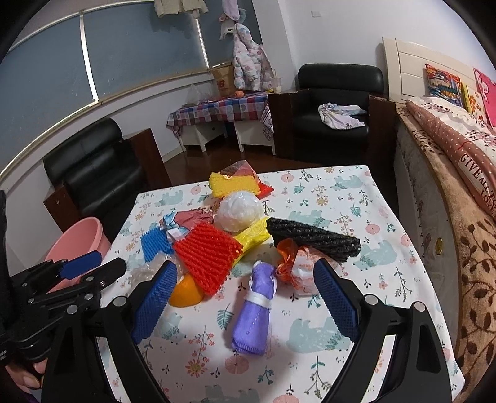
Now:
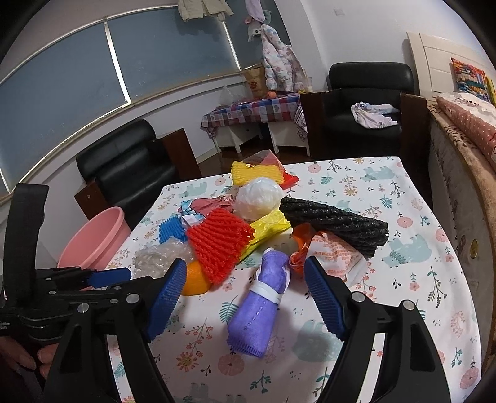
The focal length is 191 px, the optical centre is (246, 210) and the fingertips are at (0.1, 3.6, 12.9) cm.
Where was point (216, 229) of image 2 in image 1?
[205, 245]
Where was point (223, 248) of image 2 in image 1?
[216, 263]
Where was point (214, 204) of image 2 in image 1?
[195, 216]
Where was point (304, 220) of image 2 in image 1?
[288, 237]
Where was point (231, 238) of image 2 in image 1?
[222, 254]
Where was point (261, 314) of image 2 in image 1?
[259, 319]
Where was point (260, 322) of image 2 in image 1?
[259, 326]
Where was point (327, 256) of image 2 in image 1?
[310, 267]
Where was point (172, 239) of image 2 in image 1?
[161, 254]
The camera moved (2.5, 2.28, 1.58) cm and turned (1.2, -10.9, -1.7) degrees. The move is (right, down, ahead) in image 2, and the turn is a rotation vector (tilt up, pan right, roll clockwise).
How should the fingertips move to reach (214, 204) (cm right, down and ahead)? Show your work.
In image 1: (195, 216)
Lens distortion: small
With the camera's turn undone = (195, 216) rotated by (-1.2, 10.9, 1.7) degrees = (232, 219)
Shift in x = 232 - 214 = 18 px
Pixels from centre = 232 - 246 = -14 px
Depth = (focal length * move right - pixels from centre * move ahead) / shift = (191 * 2.5 - (-14) * 1.58) / 18 = (477.5 - (-22.12)) / 18 = 499.62 / 18 = 27.8 cm
Right of the camera = (x - centre x) * depth / focal length = (214 - 246) * 27.8 / 191 = -4.7 cm
Down from the camera = (y - centre y) * depth / focal length = (204 - 210) * 27.8 / 191 = -0.9 cm
Offset = (right, down, depth) - fingertips = (-4.7, -0.9, 27.8) - (0.1, 3.6, 12.9) = (-4.8, -4.5, 14.9) cm
Is that point where the fingertips would close? no
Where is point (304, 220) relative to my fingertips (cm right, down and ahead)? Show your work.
In image 1: (288, 237)
Lens distortion: small
With the camera's turn undone = (288, 237) rotated by (-1.2, 10.9, 1.7) degrees = (328, 245)
Shift in y = 245 - 220 = 25 px
Pixels from centre = 245 - 210 = 35 px
Depth = (focal length * move down - pixels from centre * move ahead) / shift = (191 * 2.28 - 35 * 1.58) / 25 = (435.48 - 55.3) / 25 = 380.18 / 25 = 15.2 cm
Right of the camera ≈ 4.8 cm
Down from the camera ≈ 0.9 cm
Offset = (right, down, depth) - fingertips = (4.8, 0.9, 15.2) - (0.1, 3.6, 12.9) = (4.7, -2.7, 2.3) cm
Is that point where the fingertips would close? no
